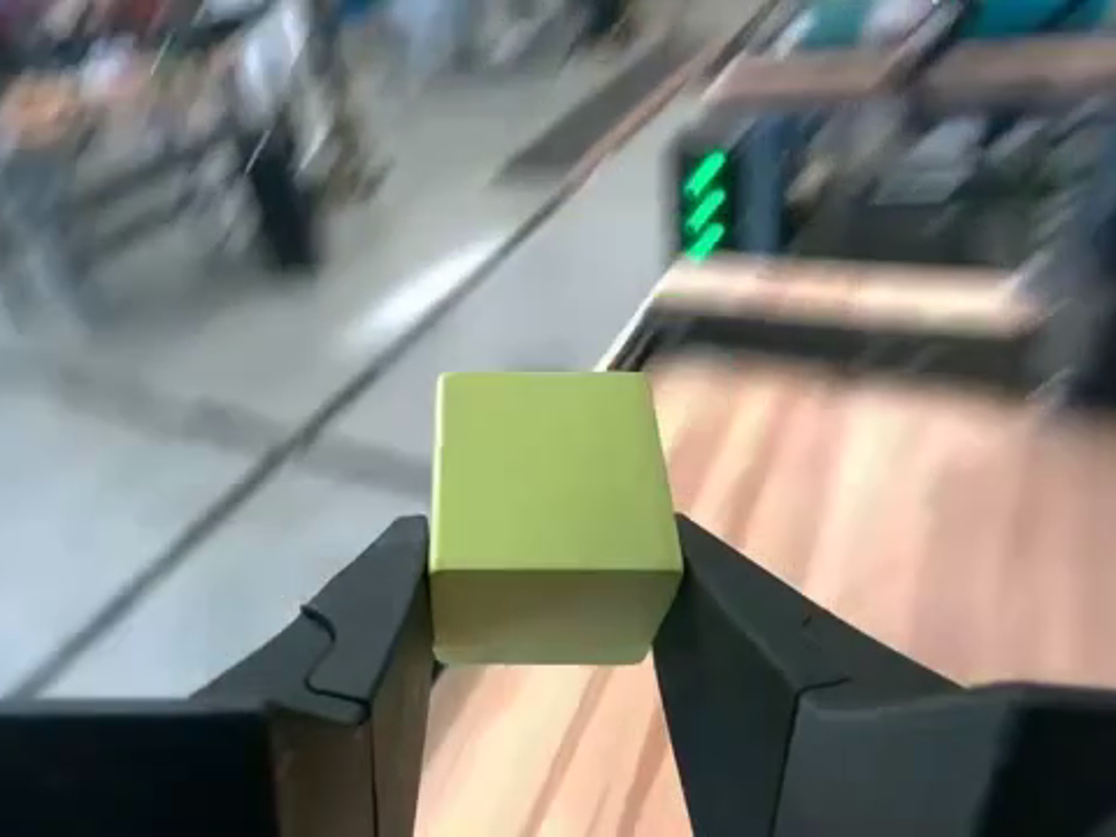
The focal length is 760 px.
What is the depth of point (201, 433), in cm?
243.1
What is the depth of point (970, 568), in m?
0.463
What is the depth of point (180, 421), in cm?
252.6
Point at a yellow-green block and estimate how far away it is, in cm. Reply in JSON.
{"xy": [554, 498], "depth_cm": 9.3}
